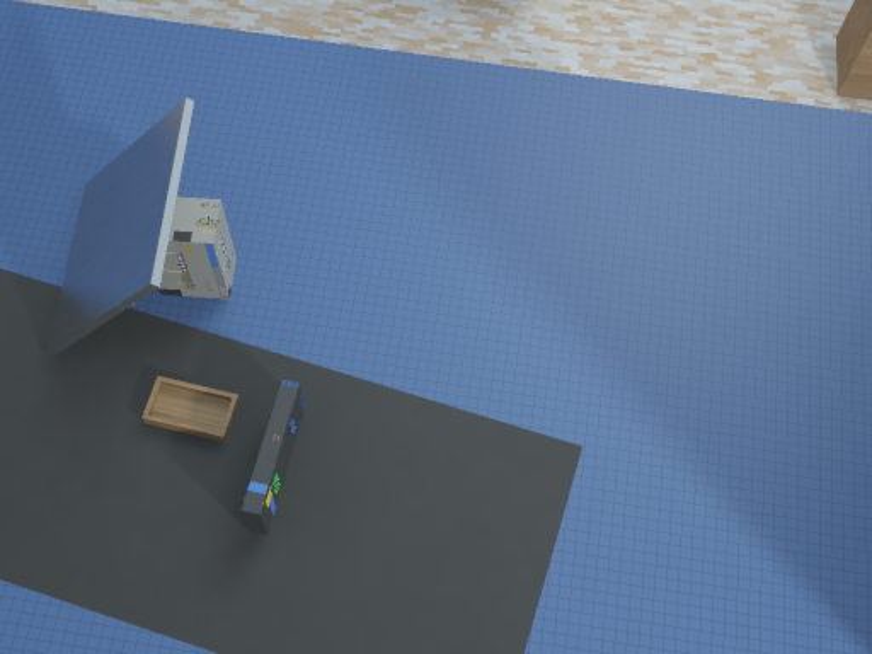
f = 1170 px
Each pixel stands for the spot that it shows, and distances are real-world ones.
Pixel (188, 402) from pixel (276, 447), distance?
11 centimeters.

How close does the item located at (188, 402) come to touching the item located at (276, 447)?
4 centimeters.

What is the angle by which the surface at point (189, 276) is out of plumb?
0°.

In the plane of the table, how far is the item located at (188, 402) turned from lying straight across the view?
14°.

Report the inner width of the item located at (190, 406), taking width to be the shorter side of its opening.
3 centimeters.

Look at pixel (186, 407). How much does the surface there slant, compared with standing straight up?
90°.

